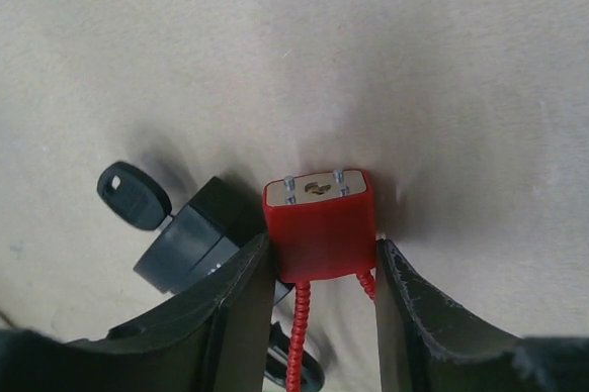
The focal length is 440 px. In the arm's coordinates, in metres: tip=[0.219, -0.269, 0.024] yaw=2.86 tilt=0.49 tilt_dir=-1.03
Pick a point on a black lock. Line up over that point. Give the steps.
Black lock: at (186, 239)
Spot straight below the gripper: (325, 244)
Offset right in the image ≈ -0.049 m
Offset up in the image ≈ -0.004 m
Image right, in the arm's axes = (cos(yaw), sin(yaw)) = (cos(2.86), sin(2.86)) = (-0.961, 0.278)
Image up, in the arm's axes = (-sin(yaw), cos(yaw)) = (-0.278, -0.961)
Move = offset right × image right + offset up × image up = -0.049 × (-0.961, 0.278) + (-0.004) × (-0.278, -0.961) = (0.048, -0.010) m
New position = tip + move = (0.219, -0.269) + (0.048, -0.010) = (0.267, -0.279) m
Length of the move = √(0.048² + (-0.010)²) = 0.049 m
Lined up already (within 0.02 m)? 0.049 ≥ 0.02, so no
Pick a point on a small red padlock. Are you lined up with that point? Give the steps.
Small red padlock: at (321, 220)
Spot straight below the gripper: (325, 244)
Offset right in the image ≈ 0.002 m
Offset up in the image ≈ 0.015 m
Image right, in the arm's axes = (cos(yaw), sin(yaw)) = (cos(2.86), sin(2.86)) = (-0.961, 0.278)
Image up, in the arm's axes = (-sin(yaw), cos(yaw)) = (-0.278, -0.961)
Move = offset right × image right + offset up × image up = 0.002 × (-0.961, 0.278) + 0.015 × (-0.278, -0.961) = (-0.006, -0.014) m
New position = tip + move = (0.219, -0.269) + (-0.006, -0.014) = (0.213, -0.283) m
Length of the move = √((-0.006)² + (-0.014)²) = 0.015 m
Lined up (within 0.02 m)? 0.015 < 0.02, so yes
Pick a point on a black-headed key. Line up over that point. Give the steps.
Black-headed key: at (132, 194)
Spot straight below the gripper: (325, 244)
Offset right in the image ≈ -0.078 m
Offset up in the image ≈ 0.004 m
Image right, in the arm's axes = (cos(yaw), sin(yaw)) = (cos(2.86), sin(2.86)) = (-0.961, 0.278)
Image up, in the arm's axes = (-sin(yaw), cos(yaw)) = (-0.278, -0.961)
Move = offset right × image right + offset up × image up = -0.078 × (-0.961, 0.278) + 0.004 × (-0.278, -0.961) = (0.074, -0.026) m
New position = tip + move = (0.219, -0.269) + (0.074, -0.026) = (0.293, -0.295) m
Length of the move = √(0.074² + (-0.026)²) = 0.078 m
Lined up already (within 0.02 m)? 0.078 ≥ 0.02, so no
